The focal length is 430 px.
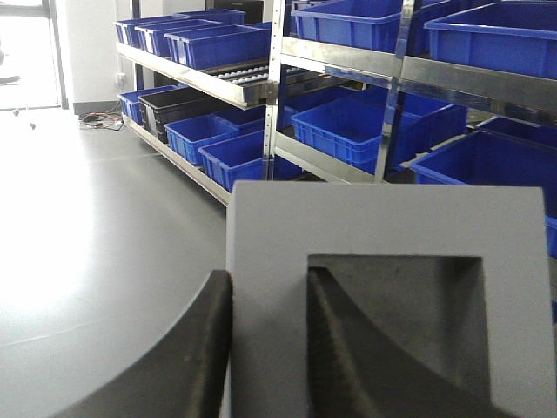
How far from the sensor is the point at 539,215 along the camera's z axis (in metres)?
0.115

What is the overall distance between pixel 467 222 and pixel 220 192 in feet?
6.965

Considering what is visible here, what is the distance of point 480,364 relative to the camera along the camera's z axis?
111 mm

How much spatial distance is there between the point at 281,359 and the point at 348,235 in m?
0.035

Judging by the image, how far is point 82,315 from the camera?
161.2 centimetres

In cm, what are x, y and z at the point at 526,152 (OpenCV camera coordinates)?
(79.5, -11.4, 133.4)

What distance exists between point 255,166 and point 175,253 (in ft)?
1.859

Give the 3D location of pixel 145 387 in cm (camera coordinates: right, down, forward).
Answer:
(-1.9, 3.0, 6.6)

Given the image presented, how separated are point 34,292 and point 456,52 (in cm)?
172.1

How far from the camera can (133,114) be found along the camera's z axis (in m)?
3.201

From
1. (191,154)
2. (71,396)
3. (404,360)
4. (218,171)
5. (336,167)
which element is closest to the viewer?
(404,360)

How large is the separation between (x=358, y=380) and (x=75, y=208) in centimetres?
255.9

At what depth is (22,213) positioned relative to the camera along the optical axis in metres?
2.298

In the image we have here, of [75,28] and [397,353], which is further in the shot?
[75,28]

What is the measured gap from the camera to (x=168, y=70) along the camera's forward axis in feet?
8.273

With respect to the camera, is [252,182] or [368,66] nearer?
[252,182]

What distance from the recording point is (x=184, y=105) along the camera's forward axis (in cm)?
277.4

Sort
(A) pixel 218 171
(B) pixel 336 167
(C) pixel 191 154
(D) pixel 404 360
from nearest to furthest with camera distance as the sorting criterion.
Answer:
1. (D) pixel 404 360
2. (B) pixel 336 167
3. (A) pixel 218 171
4. (C) pixel 191 154

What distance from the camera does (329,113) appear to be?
6.086ft

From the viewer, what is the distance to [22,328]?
152.8 cm

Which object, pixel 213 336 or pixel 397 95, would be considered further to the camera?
pixel 397 95

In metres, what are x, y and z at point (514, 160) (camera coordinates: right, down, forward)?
(0.777, -0.092, 1.367)

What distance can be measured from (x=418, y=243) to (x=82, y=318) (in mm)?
1720
